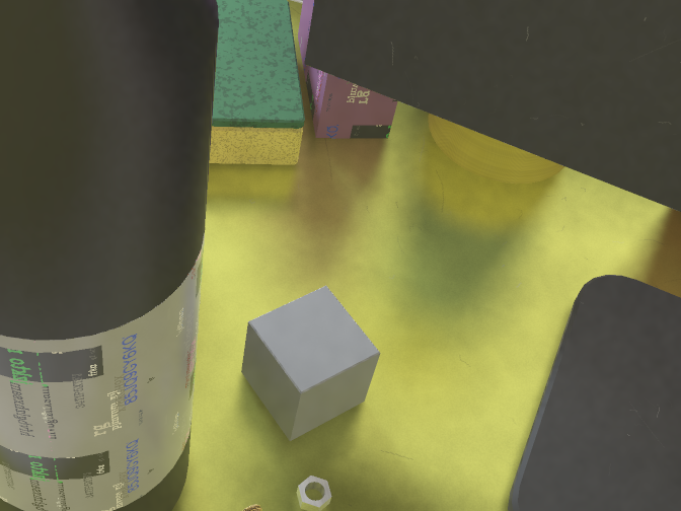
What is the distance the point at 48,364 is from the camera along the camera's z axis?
271mm

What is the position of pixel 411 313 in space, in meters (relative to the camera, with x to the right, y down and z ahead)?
(0.035, 0.029, 0.484)

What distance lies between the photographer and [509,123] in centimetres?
36.0

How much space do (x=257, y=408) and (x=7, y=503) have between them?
123 mm

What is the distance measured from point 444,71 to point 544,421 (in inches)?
6.94

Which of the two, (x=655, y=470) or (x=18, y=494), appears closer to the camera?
(x=18, y=494)

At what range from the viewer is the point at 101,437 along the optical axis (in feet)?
1.016

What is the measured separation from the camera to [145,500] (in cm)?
36.4

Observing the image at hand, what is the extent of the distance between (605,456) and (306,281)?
0.535 feet

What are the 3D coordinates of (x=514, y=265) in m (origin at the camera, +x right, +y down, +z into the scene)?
(0.092, 0.005, 0.515)

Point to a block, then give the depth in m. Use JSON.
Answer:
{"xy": [308, 361], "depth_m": 0.407}

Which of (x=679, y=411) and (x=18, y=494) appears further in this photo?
(x=679, y=411)

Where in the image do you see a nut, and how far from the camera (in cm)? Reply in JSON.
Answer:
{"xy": [317, 486], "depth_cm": 41.3}

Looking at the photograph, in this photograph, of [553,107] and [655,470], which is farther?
[655,470]

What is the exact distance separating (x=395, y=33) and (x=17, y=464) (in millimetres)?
200

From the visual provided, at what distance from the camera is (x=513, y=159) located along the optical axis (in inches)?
21.22

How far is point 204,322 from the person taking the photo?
46.1 centimetres

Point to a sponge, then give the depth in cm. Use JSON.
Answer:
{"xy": [256, 85], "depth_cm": 52.2}

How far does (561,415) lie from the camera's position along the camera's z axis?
0.447m

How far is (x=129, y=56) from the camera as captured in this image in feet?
0.680
